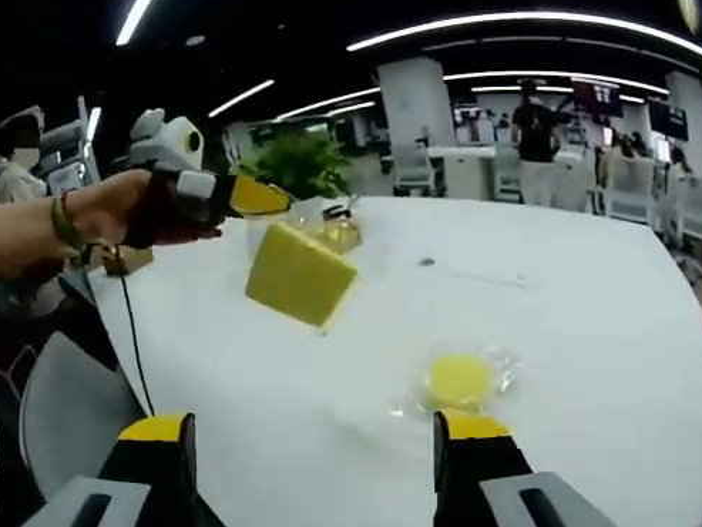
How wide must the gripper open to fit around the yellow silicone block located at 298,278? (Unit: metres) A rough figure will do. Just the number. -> 0.08
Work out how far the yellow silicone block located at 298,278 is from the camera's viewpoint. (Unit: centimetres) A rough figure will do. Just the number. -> 25
